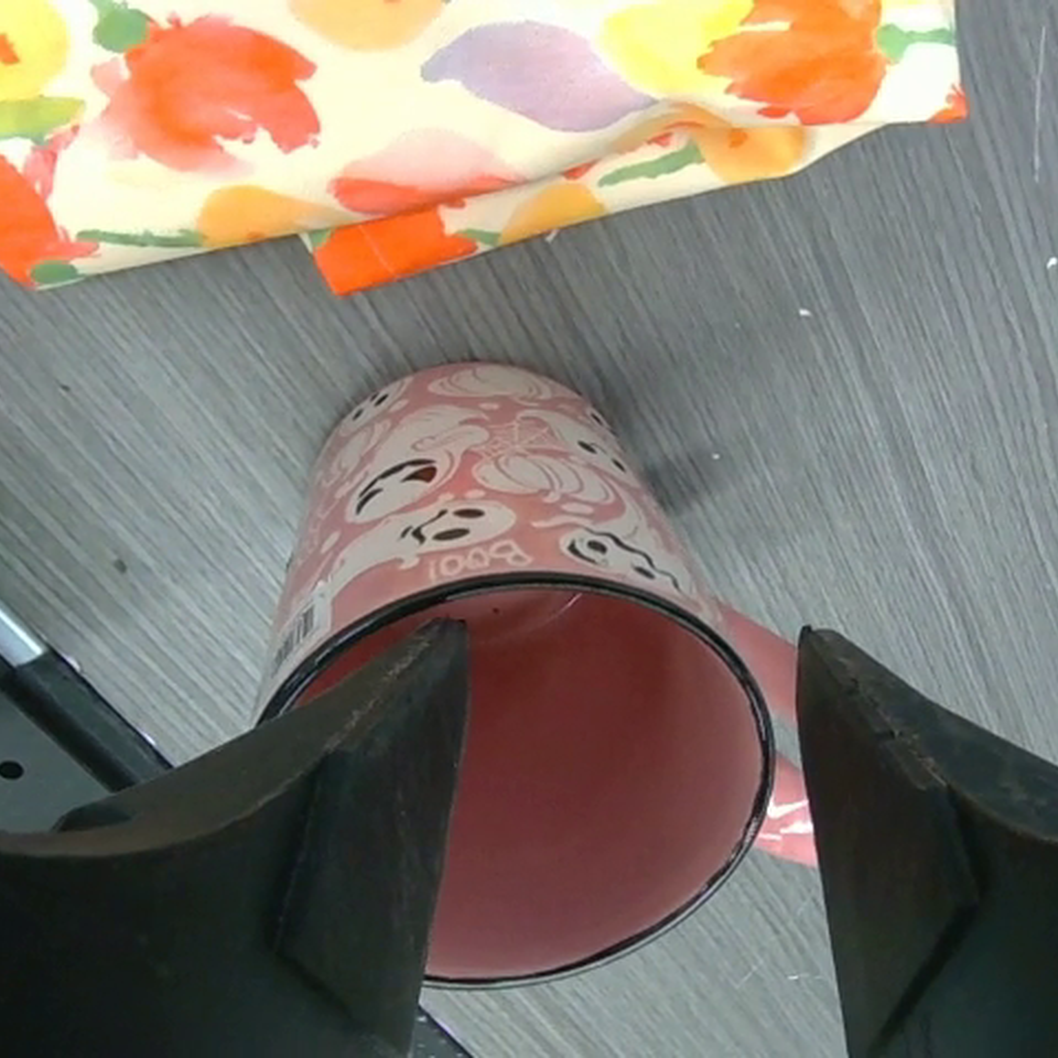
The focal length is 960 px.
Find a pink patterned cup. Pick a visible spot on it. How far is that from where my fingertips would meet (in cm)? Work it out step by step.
Where the fingertips would meet: pixel (627, 649), depth ~ 14.9 cm
Pink patterned cup: pixel (483, 516), depth ~ 15.3 cm
Forward = object depth - fingertip depth = 15.3 - 14.9 = 0.4 cm
Right of the fingertips ~ -2.3 cm
Down from the fingertips ~ -2.1 cm
Distance = sqrt(forward**2 + right**2 + down**2) = sqrt(0.4**2 + (-2.3)**2 + (-2.1)**2) = 3.1 cm
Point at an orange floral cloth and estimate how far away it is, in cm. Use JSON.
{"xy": [153, 131], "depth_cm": 17.5}
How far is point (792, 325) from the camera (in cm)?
25.3
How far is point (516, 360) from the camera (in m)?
0.24
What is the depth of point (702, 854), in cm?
17.5
